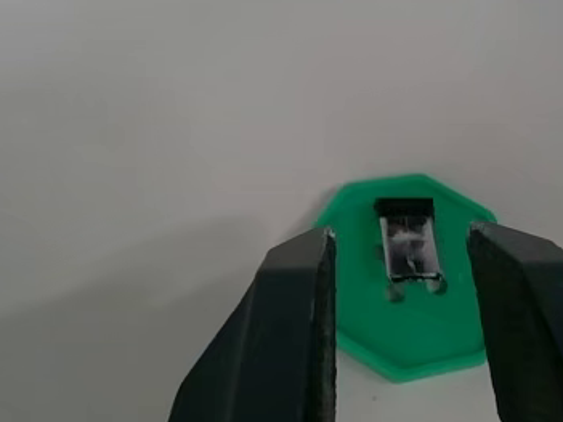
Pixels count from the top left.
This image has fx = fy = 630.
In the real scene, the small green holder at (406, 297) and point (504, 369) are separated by 5 cm, point to point.
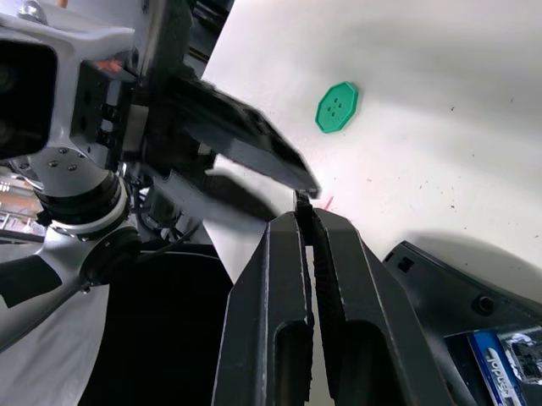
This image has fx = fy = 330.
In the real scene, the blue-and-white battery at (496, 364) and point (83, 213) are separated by 29 cm, point to point.
